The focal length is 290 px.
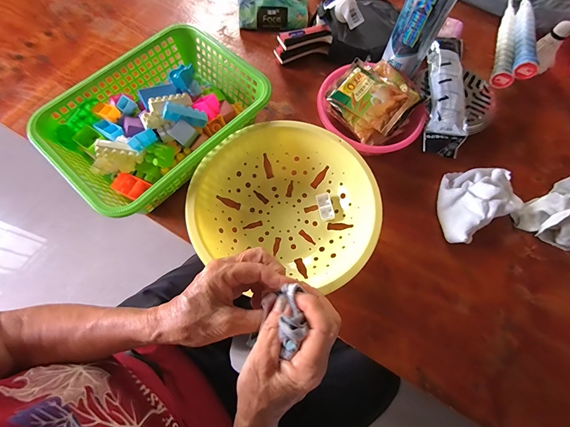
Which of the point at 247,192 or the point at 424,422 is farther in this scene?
the point at 424,422

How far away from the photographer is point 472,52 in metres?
0.59

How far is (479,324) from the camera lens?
400mm

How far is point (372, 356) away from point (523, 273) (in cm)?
25.6

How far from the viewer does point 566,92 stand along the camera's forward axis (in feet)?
1.84

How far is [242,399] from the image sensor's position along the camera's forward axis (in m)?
0.25

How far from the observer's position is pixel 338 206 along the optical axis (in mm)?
451

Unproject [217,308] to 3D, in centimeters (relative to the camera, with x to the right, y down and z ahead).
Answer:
(-6.0, 8.4, 26.1)

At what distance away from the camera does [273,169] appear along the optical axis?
0.47 m

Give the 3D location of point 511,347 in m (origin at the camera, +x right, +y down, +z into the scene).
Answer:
(0.296, 0.175, 0.389)

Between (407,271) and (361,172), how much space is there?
156mm

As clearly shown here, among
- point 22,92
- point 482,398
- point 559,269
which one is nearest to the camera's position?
point 482,398

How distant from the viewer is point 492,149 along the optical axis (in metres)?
0.51

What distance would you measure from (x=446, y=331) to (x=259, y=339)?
282mm

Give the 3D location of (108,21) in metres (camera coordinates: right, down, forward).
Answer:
(-0.352, -0.382, 0.581)

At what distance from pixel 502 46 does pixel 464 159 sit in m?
0.23

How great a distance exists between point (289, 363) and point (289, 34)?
1.706ft

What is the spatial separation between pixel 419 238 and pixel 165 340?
36.3 cm

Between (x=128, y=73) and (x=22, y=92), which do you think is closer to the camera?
(x=128, y=73)

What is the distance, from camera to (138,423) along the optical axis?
0.27 metres

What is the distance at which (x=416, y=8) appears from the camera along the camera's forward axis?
420 mm

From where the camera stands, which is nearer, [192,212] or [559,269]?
[192,212]

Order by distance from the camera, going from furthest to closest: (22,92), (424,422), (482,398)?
1. (424,422)
2. (22,92)
3. (482,398)
